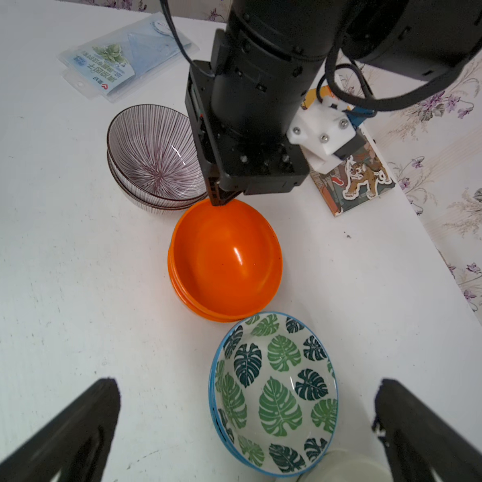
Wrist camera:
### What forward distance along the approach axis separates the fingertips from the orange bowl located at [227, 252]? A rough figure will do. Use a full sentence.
The gripper's remaining advance to be level with the orange bowl located at [227, 252] is 20 centimeters.

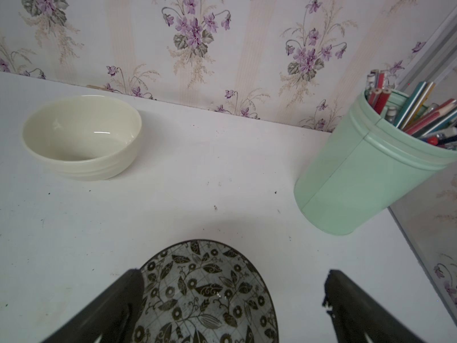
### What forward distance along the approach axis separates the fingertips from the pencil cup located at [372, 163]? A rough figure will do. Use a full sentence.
The gripper's remaining advance to be level with the pencil cup located at [372, 163] is 11 centimeters.

